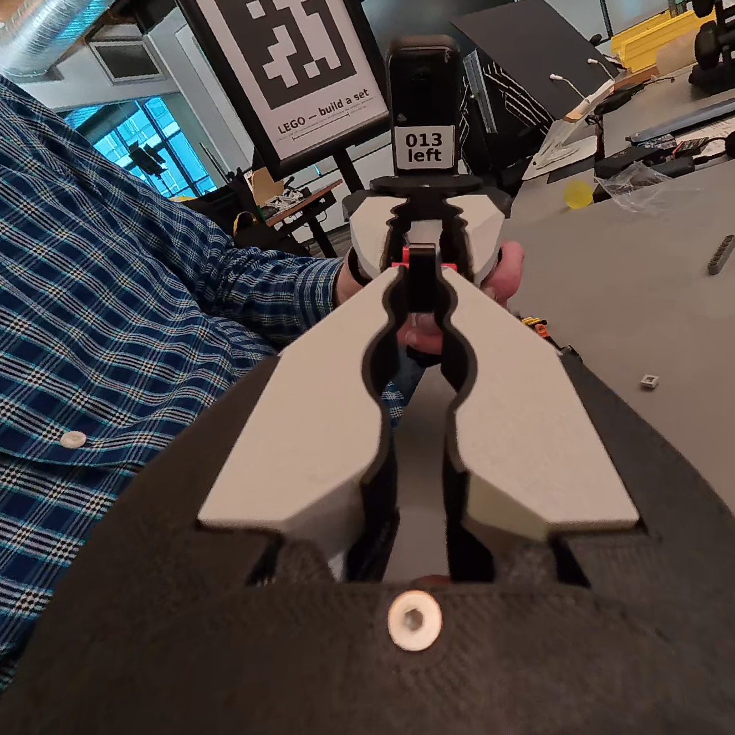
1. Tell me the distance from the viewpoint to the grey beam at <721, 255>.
13 inches.
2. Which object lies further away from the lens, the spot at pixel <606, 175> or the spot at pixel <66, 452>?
The spot at pixel <606, 175>.
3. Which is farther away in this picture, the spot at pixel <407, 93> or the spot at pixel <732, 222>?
The spot at pixel <732, 222>.
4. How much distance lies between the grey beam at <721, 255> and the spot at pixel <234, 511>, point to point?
16 inches.
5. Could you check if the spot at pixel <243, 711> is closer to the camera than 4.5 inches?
Yes.
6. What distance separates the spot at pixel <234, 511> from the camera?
3 inches.
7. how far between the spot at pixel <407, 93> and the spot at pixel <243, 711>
11 inches.
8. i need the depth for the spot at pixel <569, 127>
38 inches.
